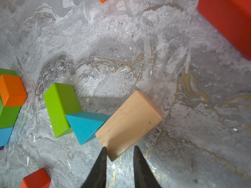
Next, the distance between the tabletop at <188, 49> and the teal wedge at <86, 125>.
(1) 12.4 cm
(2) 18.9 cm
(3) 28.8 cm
(1)
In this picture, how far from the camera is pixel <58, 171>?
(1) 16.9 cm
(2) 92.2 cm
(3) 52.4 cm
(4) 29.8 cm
(1)
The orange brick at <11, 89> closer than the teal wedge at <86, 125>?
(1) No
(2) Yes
(1)
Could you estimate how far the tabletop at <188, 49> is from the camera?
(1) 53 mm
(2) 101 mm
(2)
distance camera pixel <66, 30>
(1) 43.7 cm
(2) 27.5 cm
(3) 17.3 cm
(3)
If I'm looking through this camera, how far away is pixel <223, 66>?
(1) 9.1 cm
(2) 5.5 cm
(1)
